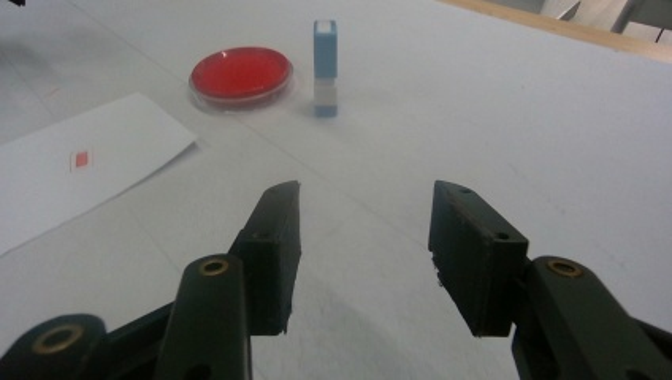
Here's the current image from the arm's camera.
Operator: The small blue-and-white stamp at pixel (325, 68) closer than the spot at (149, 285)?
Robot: no
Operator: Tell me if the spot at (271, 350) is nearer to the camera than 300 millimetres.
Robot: yes
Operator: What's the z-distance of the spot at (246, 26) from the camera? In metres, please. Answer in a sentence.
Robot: From where the picture was taken, the spot at (246, 26) is about 0.364 metres away.
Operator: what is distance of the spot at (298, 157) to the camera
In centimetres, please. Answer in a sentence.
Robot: The z-distance from the camera to the spot at (298, 157) is 22.0 centimetres.
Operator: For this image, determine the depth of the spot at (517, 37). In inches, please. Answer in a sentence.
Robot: From the viewpoint of this photo, the spot at (517, 37) is 13.2 inches away.
